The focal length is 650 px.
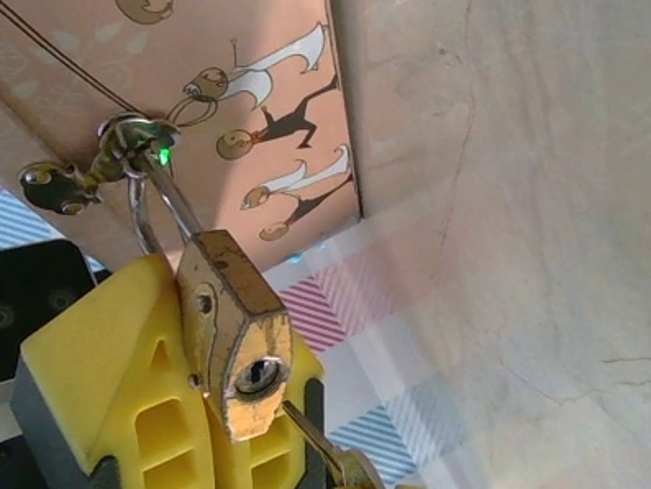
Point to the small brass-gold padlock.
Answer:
[236, 329]

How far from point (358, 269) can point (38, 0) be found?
0.258 meters

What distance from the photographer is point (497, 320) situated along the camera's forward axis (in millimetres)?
158

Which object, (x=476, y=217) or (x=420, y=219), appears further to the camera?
(x=420, y=219)

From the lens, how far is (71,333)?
12.9 centimetres

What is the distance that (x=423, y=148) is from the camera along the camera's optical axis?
0.149 meters

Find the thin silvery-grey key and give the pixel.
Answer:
(325,452)

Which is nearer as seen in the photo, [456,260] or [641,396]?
[641,396]

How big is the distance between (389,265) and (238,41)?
5.21 inches

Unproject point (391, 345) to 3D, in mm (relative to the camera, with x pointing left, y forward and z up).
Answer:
(-40, 383, -61)

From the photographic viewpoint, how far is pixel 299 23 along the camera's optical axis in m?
0.149

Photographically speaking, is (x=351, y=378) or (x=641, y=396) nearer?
(x=641, y=396)

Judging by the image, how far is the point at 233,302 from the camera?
0.115 metres

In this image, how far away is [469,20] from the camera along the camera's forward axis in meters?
0.099

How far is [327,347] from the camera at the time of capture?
0.761 metres

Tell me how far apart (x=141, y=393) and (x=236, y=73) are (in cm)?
7.5

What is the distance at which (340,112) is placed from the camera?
184 mm

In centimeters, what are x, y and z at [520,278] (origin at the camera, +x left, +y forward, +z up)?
(-4.0, 13.0, -0.7)

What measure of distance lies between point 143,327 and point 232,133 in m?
0.063
